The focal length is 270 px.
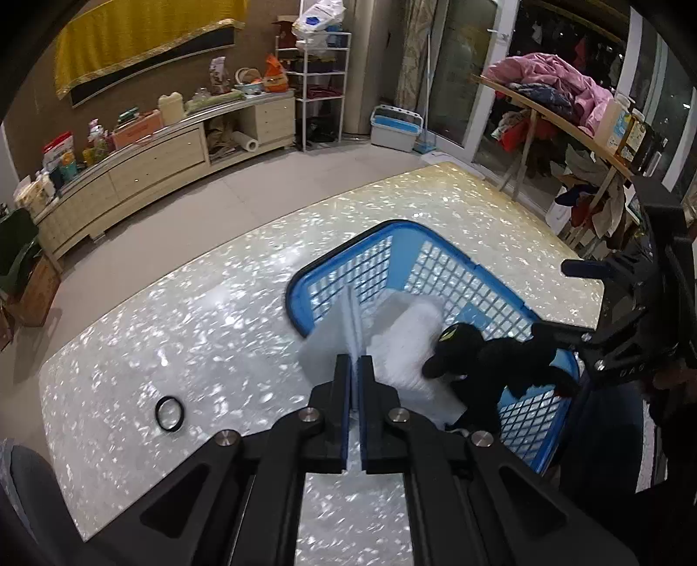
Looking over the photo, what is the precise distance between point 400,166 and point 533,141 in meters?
0.933

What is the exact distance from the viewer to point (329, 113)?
157.2cm

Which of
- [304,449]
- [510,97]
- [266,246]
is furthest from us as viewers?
[510,97]

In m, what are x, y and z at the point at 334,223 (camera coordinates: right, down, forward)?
(-0.031, -0.120, 0.458)

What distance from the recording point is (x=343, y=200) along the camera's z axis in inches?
19.70

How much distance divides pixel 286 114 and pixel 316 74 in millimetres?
307

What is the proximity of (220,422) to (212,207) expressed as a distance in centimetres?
115.2

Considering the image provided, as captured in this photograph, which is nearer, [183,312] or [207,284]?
[183,312]

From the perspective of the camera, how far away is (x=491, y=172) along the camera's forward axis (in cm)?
167.0

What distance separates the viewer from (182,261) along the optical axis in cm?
91.6

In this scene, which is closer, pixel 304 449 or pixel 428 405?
pixel 304 449

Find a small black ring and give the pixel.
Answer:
(169, 414)

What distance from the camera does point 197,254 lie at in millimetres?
945

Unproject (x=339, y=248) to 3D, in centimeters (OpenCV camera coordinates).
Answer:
(-1.1, -3.9, 24.0)

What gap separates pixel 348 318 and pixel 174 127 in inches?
55.17

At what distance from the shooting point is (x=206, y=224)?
1046 mm

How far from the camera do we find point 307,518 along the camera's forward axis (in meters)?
0.198

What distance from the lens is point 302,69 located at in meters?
1.096
